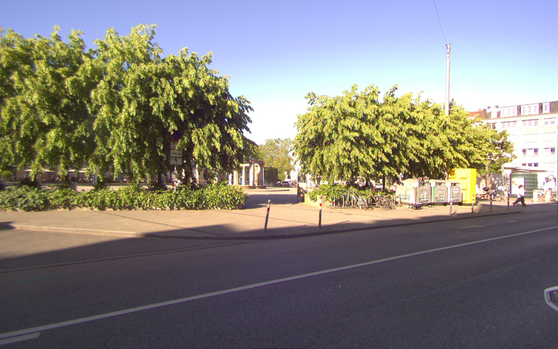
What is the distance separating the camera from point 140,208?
42.1 feet

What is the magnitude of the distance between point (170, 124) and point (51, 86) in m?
4.63

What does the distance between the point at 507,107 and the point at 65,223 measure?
86.2 m

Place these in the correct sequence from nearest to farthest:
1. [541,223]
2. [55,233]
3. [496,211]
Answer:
1. [55,233]
2. [541,223]
3. [496,211]

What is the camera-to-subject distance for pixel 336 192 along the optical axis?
52.3 feet

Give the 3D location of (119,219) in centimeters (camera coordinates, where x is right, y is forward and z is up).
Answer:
(-561, 992, -143)

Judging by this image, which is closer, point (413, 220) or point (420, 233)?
point (420, 233)

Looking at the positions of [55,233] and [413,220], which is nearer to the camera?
[55,233]

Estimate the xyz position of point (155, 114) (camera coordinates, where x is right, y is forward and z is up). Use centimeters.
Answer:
(-553, 1264, 264)

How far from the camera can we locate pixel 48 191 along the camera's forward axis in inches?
484

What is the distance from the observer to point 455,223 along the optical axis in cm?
1090

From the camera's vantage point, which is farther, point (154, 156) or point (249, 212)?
point (154, 156)

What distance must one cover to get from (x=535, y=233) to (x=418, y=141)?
35.5 feet

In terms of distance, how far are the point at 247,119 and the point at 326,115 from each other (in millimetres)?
4261

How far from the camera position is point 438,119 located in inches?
760

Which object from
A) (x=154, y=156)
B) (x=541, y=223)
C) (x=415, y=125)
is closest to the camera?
(x=541, y=223)

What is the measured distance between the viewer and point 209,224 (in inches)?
372

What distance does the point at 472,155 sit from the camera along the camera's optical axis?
2019cm

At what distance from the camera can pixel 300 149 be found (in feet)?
55.3

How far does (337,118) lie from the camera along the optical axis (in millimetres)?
16361

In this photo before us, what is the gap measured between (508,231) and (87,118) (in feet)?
52.8

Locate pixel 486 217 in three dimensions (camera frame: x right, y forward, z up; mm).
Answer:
(9145, 12739, -1770)

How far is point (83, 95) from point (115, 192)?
4118 millimetres
